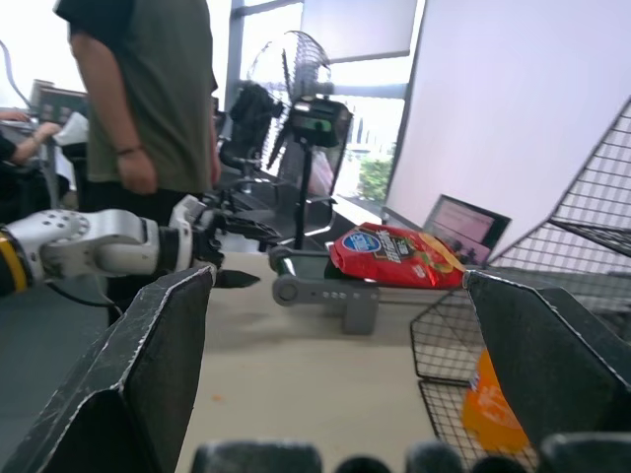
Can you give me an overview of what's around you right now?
I'm looking over a light-coloured surface with a small grey conveyor-like device holding a red packet, and there's a white robot arm on the left. A wire rack with an orange bottle-like item is on the right. Behind them are people, a large fan, chairs and bright windows.
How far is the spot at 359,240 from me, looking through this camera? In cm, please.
~53.6 cm
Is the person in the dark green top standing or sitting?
Standing up.
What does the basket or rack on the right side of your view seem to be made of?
It seems to be made of dark metal wire.
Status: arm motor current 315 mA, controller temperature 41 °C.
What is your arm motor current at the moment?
315 mA.
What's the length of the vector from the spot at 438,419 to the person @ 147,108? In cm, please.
~87.1 cm
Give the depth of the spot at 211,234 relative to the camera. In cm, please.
~48.0 cm
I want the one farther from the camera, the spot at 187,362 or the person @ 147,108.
the person @ 147,108
